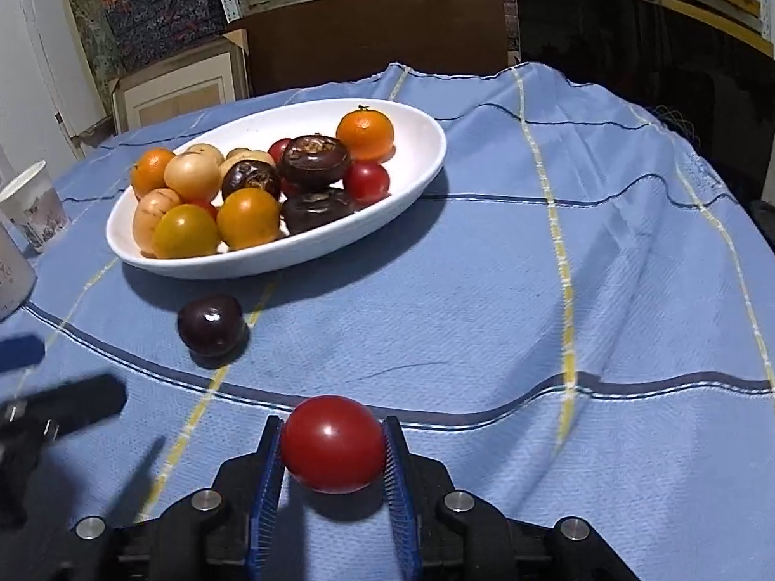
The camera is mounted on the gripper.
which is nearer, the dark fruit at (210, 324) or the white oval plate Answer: the dark fruit
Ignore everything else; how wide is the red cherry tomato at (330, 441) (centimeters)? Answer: 2.9 centimetres
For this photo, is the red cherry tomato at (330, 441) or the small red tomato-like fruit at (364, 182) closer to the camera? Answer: the red cherry tomato
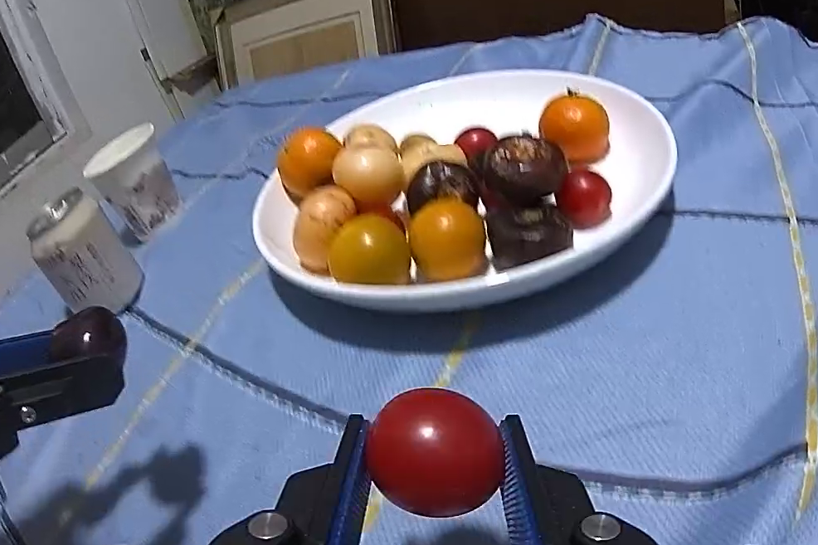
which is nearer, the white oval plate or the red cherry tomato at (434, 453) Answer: the red cherry tomato
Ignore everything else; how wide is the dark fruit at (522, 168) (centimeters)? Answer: 3.8 centimetres
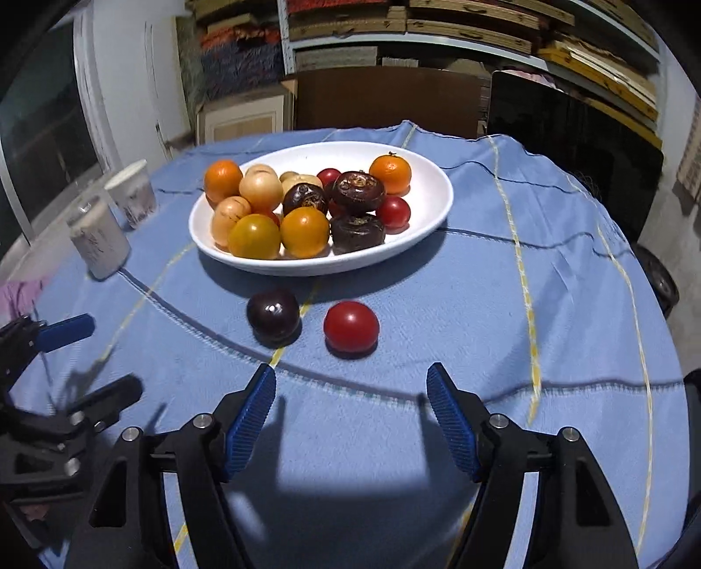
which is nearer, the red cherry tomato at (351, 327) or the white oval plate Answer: the red cherry tomato
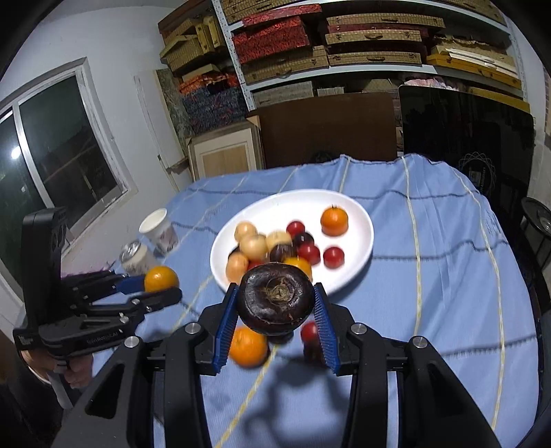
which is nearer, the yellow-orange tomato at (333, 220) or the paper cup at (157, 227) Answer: the yellow-orange tomato
